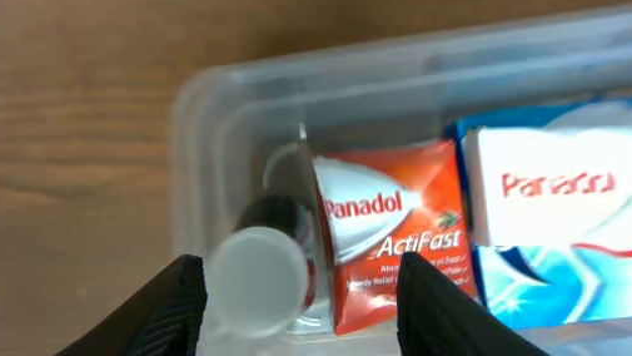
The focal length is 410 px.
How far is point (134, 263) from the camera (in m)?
0.23
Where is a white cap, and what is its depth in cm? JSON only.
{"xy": [259, 273], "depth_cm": 11.4}
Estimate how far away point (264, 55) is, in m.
0.25
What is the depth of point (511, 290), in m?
0.19
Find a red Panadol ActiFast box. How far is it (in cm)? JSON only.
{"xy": [388, 223], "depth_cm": 18.0}
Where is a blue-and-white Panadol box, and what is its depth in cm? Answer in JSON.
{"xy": [570, 217], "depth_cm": 17.4}
